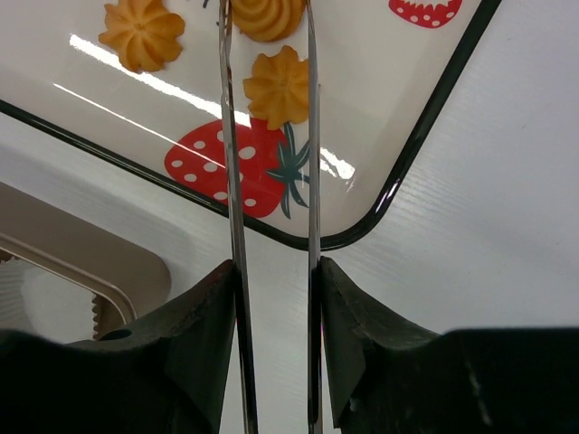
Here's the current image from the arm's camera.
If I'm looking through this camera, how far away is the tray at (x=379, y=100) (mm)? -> 204 mm.
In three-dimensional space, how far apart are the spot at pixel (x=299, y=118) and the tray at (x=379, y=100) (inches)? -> 1.8 in.
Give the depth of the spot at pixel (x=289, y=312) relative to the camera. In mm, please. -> 236 mm.
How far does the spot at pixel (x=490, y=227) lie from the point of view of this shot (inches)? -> 8.7 in.
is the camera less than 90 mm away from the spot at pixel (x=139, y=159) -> No.
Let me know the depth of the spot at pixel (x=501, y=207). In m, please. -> 0.220 m.
